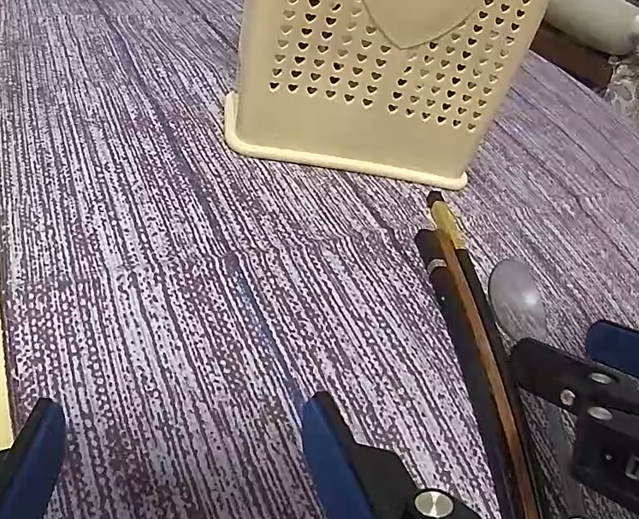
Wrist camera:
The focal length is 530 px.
Input: Can you tell if point <616, 162> is closer to the camera than point <330, 385>? Write 1 for yes and 0 for no.
Output: 0
Input: Can you tell if point <553, 443> is closer to the camera than point <88, 369>? Write 1 for yes and 0 for no.
Output: 0
Input: Can you tell if point <381, 445> is closer to the camera than point <319, 11>? Write 1 for yes and 0 for no.
Output: 1
Input: Give the depth of point <210, 169> relative to the camera.
Output: Somewhere near 230 millimetres.
Input: How far apart are point <330, 385> and point <210, 169> in real space, point to point?
Output: About 115 millimetres apart.
